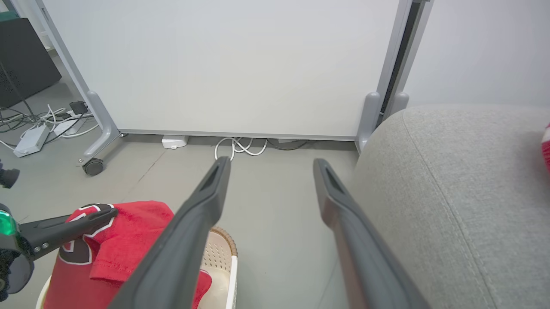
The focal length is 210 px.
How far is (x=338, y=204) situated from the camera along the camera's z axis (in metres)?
0.08

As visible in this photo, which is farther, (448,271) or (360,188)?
(360,188)

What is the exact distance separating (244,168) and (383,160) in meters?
0.49

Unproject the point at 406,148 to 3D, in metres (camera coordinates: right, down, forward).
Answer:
(0.180, -0.005, 0.281)

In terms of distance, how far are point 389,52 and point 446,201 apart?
46.8cm

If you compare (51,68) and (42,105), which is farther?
(51,68)

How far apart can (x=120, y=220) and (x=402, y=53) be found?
2.221 feet

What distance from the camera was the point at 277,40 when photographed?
0.54 meters

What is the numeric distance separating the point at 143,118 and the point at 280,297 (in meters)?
0.73

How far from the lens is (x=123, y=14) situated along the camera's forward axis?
1.781 feet

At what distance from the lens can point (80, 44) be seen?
611 millimetres

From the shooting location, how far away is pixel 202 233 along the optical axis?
73mm

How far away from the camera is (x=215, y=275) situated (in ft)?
1.45

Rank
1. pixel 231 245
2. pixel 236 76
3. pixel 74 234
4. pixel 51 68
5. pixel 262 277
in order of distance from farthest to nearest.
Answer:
pixel 51 68
pixel 236 76
pixel 262 277
pixel 231 245
pixel 74 234

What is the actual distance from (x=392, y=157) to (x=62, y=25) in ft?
3.02

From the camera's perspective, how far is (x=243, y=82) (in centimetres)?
62.9

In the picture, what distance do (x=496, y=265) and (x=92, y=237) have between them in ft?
1.21

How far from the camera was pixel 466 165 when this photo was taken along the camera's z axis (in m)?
0.22

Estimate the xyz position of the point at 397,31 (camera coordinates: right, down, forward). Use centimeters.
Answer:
(30.2, -29.3, 49.7)

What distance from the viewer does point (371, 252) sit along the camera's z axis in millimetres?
60

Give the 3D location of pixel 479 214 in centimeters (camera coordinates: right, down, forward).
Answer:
(18.2, 5.5, 17.6)

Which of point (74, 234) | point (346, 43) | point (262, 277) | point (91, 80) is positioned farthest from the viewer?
point (91, 80)

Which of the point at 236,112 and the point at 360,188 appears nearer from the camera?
the point at 360,188
